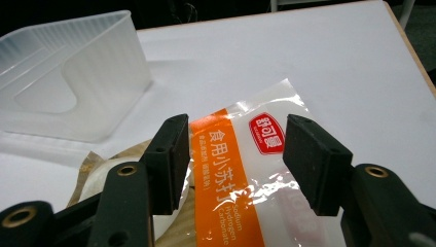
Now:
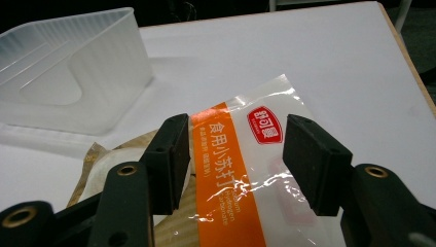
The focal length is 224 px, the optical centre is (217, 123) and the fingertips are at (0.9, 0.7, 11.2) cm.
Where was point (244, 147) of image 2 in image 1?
[245, 157]
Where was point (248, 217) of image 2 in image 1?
[250, 235]
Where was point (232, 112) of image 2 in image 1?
[233, 119]
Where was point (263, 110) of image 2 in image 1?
[266, 117]
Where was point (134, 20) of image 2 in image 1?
[131, 23]
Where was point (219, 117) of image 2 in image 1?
[219, 124]
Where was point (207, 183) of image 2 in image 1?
[206, 197]
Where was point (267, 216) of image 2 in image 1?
[271, 234]
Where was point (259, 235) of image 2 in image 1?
out of view
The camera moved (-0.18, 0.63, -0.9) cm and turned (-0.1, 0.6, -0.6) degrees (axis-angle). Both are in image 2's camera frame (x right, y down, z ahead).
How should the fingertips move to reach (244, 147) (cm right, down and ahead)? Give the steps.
In image 1: (245, 157)
Lens distortion: small
Without the rotation = (245, 157) rotated by (0.1, -0.6, 0.6) degrees = (242, 157)
Parallax in y = 157 - 147 = 10 px
Pixels from centre = 157 - 123 = 34 px
Depth = (focal length * move down - pixels from centre * move ahead) / parallax = (224 * 0.63 - 34 * (-0.9)) / 10 = (141.12 - (-30.6)) / 10 = 171.72 / 10 = 17.2 cm
Right of the camera = (x - centre x) * depth / focal length = (244 - 217) * 17.2 / 224 = 2.1 cm
Down from the camera = (y - centre y) * depth / focal length = (147 - 123) * 17.2 / 224 = 1.8 cm
Offset = (right, down, depth) - fingertips = (2.1, 1.8, 17.2) - (0.9, 0.7, 11.2) = (1.2, 1.1, 6.0) cm
Between the fingers? no
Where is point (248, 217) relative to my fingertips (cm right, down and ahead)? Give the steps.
In image 1: (250, 235)
Lens distortion: small
Without the rotation = (250, 235) rotated by (0.1, -0.6, 0.6) degrees = (246, 235)
Parallax in y = 235 - 217 = 18 px
Pixels from centre = 235 - 123 = 112 px
Depth = (focal length * move down - pixels from centre * move ahead) / parallax = (224 * 0.63 - 112 * (-0.9)) / 18 = (141.12 - (-100.8)) / 18 = 241.92 / 18 = 13.4 cm
Right of the camera = (x - centre x) * depth / focal length = (248 - 217) * 13.4 / 224 = 1.9 cm
Down from the camera = (y - centre y) * depth / focal length = (217 - 123) * 13.4 / 224 = 5.6 cm
Offset = (right, down, depth) - fingertips = (1.9, 5.6, 13.4) - (0.9, 0.7, 11.2) = (1.0, 4.9, 2.2) cm
Between the fingers? no
